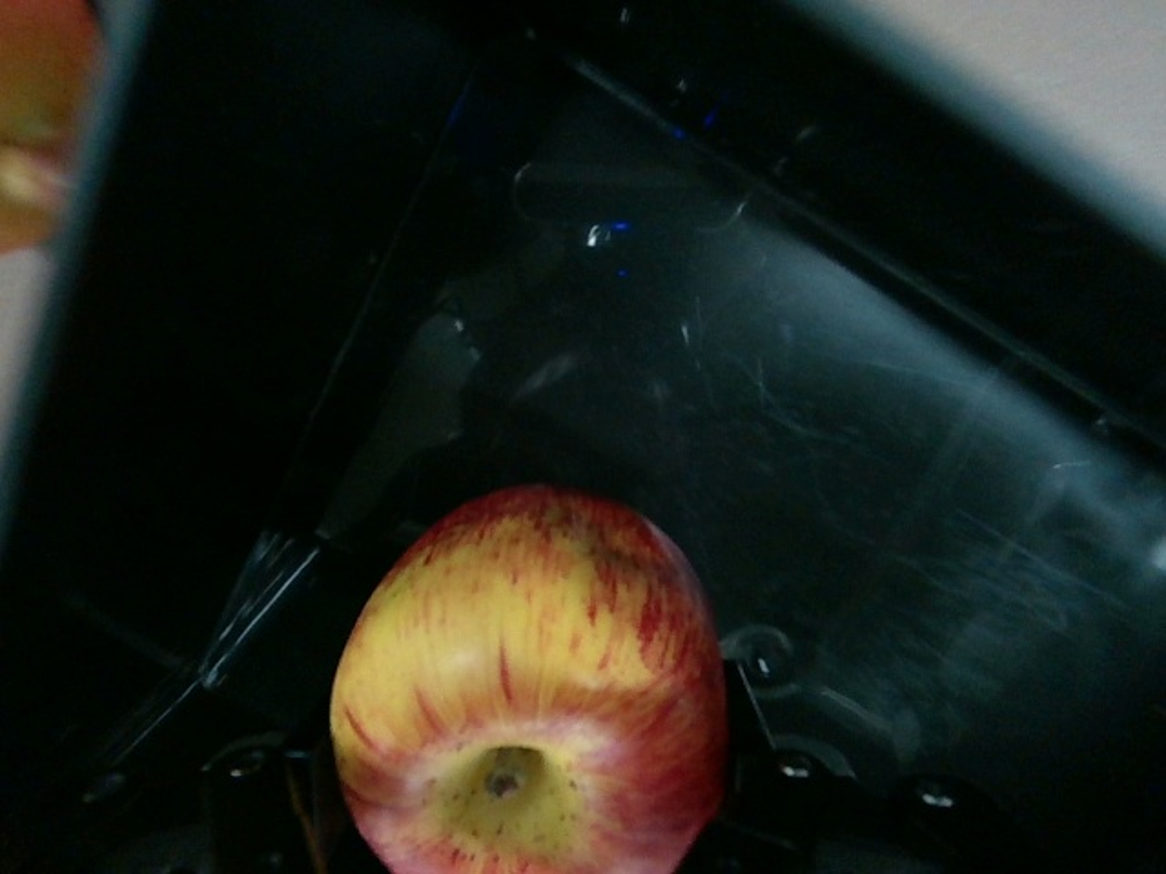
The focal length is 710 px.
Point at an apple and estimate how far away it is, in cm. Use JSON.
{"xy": [529, 691], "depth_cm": 10.6}
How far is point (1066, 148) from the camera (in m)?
0.159
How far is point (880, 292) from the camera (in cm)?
17.2
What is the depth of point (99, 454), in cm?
11.1
